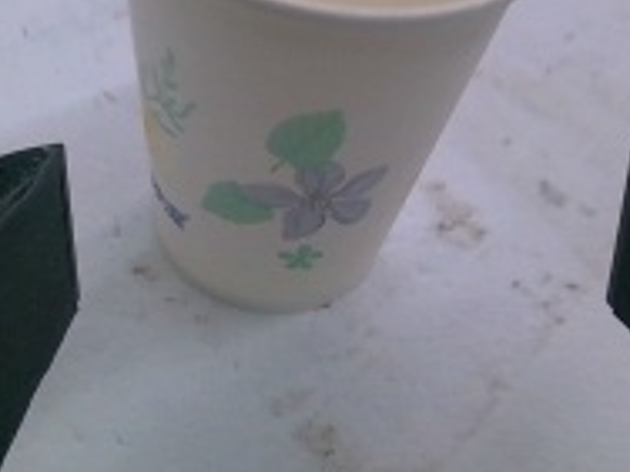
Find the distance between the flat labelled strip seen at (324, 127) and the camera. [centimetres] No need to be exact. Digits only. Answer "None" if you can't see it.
None
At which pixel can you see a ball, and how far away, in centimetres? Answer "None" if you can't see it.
None
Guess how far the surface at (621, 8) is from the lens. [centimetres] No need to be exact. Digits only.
27
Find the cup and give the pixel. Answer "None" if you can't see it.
(323, 65)
